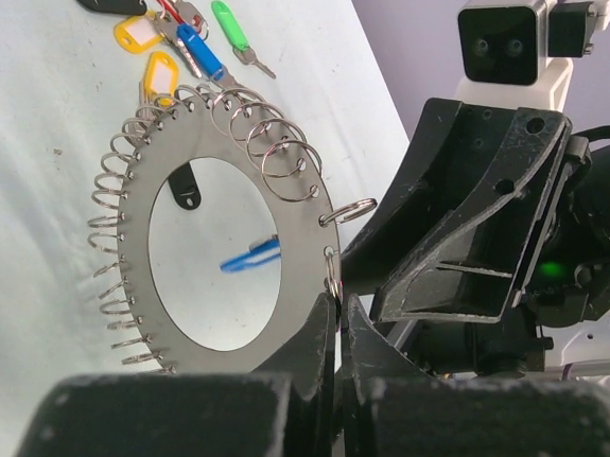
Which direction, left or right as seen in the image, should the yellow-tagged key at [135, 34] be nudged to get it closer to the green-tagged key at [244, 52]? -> right
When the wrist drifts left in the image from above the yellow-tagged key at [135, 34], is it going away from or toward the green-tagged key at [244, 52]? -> away from
